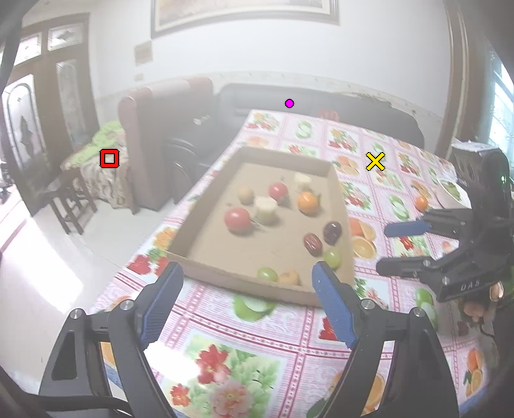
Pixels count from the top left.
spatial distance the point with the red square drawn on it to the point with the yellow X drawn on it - 1.888 metres
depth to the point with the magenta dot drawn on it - 1.379 metres
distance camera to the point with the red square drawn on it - 1.423 metres
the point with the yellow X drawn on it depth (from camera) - 0.473 metres
